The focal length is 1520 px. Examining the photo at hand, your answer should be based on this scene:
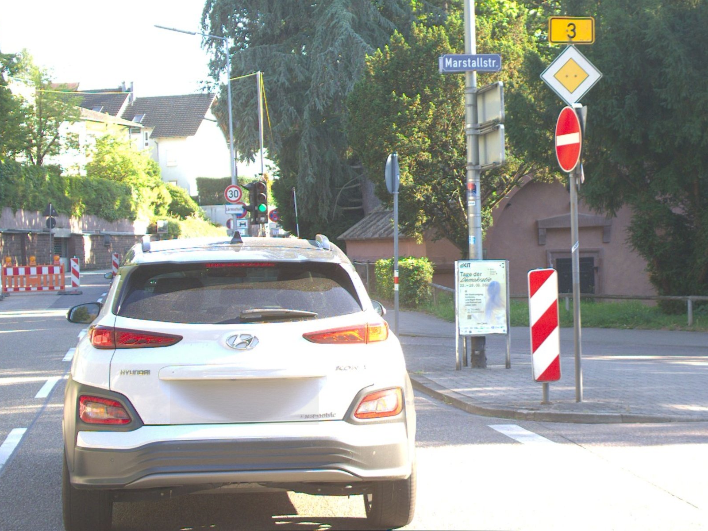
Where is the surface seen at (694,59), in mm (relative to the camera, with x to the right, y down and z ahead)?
(5979, -3588, 26544)

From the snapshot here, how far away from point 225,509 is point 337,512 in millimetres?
545

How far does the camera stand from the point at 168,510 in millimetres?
7371

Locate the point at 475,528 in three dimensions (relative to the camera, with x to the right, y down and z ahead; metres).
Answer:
(0.65, 1.40, 8.12)

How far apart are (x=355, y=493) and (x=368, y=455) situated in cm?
18

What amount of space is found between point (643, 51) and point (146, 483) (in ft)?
72.8

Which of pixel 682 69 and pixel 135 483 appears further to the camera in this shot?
pixel 682 69

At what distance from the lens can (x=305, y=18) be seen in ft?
180

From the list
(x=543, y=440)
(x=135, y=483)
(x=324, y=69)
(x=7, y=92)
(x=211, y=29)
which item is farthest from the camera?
(x=7, y=92)

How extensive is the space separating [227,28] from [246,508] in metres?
53.7

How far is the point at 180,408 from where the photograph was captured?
697 centimetres

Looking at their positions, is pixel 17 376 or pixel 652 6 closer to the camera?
pixel 17 376

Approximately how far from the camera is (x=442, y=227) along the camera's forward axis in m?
37.3

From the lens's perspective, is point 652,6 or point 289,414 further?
point 652,6

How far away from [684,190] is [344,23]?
82.5 ft

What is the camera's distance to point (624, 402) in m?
14.2

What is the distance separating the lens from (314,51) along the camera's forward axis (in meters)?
54.4

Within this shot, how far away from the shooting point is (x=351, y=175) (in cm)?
5444

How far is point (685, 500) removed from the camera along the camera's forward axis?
29.6 feet

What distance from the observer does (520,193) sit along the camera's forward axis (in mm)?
37215

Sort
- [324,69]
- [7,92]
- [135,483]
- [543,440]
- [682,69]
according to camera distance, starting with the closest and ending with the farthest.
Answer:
[135,483]
[543,440]
[682,69]
[324,69]
[7,92]

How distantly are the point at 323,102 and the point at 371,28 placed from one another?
3.22 m

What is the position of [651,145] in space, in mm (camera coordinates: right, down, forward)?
(5443, -2184, 27674)
